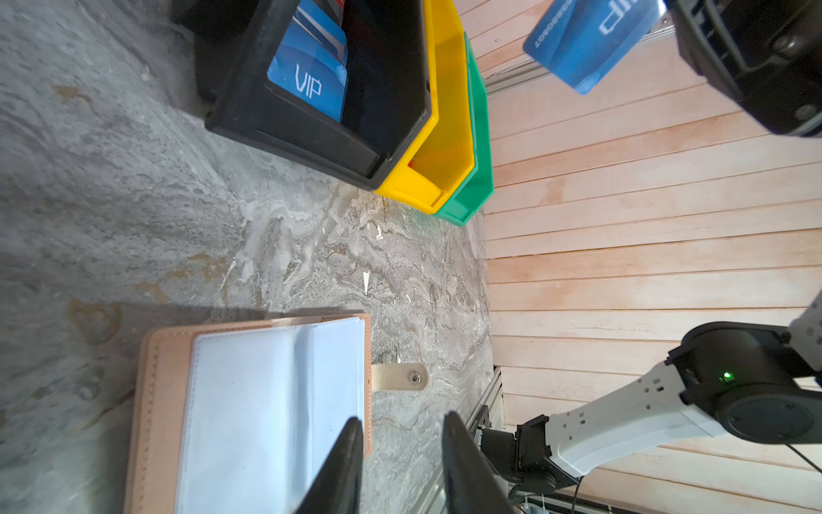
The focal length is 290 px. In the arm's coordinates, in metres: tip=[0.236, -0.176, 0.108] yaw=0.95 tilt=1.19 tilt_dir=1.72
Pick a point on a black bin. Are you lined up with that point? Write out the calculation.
Black bin: pixel (355, 148)
Where the gripper would land if lowered straight down: (240, 407)
Error right in the image ≈ 0.036 m
Error up in the image ≈ 0.137 m
Image right, in the arm's axes = (cos(yaw), sin(yaw)) = (cos(0.95), sin(0.95)) = (0.582, 0.813)
Image up, in the arm's axes = (-sin(yaw), cos(yaw)) = (-0.813, 0.582)
Move = error right · image right + error up · image up = 0.036 · (0.582, 0.813) + 0.137 · (-0.813, 0.582) = (-0.090, 0.109) m
Goal = tip + move = (0.236, -0.176) + (-0.090, 0.109) = (0.146, -0.067) m
Length of the move = √((-0.090)² + 0.109²) = 0.141 m
Lined up (within 0.02 m)? 0.141 ≥ 0.02, so no
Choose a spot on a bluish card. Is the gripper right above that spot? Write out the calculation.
Bluish card: pixel (586, 33)
Where the gripper would land if lowered straight down: (240, 407)
Error right in the image ≈ 0.035 m
Error up in the image ≈ 0.148 m
Image right, in the arm's axes = (cos(yaw), sin(yaw)) = (cos(0.95), sin(0.95)) = (0.582, 0.813)
Image up, in the arm's axes = (-sin(yaw), cos(yaw)) = (-0.813, 0.582)
Move = error right · image right + error up · image up = 0.035 · (0.582, 0.813) + 0.148 · (-0.813, 0.582) = (-0.100, 0.115) m
Goal = tip + move = (0.236, -0.176) + (-0.100, 0.115) = (0.136, -0.061) m
Length of the move = √((-0.100)² + 0.115²) = 0.152 m
Lined up (within 0.02 m)? 0.152 ≥ 0.02, so no
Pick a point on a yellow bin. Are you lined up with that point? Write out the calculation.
Yellow bin: pixel (424, 186)
Where the gripper would land if lowered straight down: (240, 407)
Error right in the image ≈ 0.140 m
Error up in the image ≈ 0.160 m
Image right, in the arm's axes = (cos(yaw), sin(yaw)) = (cos(0.95), sin(0.95)) = (0.582, 0.813)
Image up, in the arm's axes = (-sin(yaw), cos(yaw)) = (-0.813, 0.582)
Move = error right · image right + error up · image up = 0.140 · (0.582, 0.813) + 0.160 · (-0.813, 0.582) = (-0.049, 0.207) m
Goal = tip + move = (0.236, -0.176) + (-0.049, 0.207) = (0.187, 0.031) m
Length of the move = √((-0.049)² + 0.207²) = 0.213 m
Lined up (within 0.02 m)? 0.213 ≥ 0.02, so no
